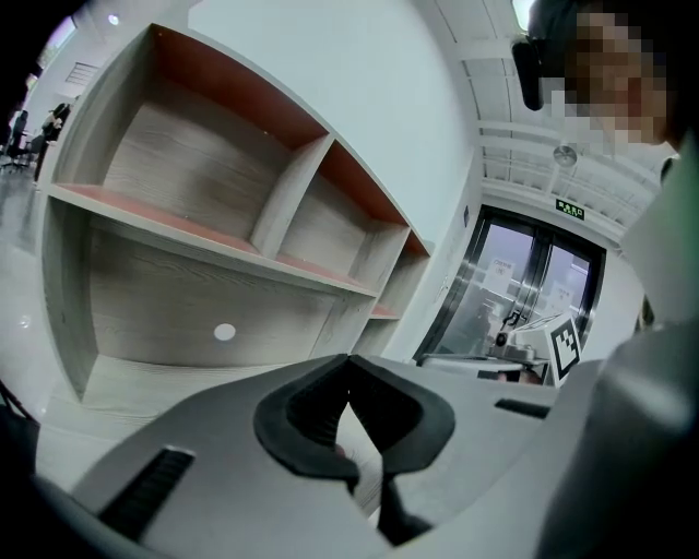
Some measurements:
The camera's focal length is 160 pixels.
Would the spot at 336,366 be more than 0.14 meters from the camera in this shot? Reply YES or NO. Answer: NO.
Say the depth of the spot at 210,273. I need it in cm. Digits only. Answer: 26.7
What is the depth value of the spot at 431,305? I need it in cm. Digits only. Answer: 169.0
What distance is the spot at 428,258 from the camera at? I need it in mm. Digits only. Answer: 627
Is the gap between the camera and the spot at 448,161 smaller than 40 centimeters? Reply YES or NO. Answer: NO.
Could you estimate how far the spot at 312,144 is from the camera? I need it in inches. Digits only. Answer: 8.6
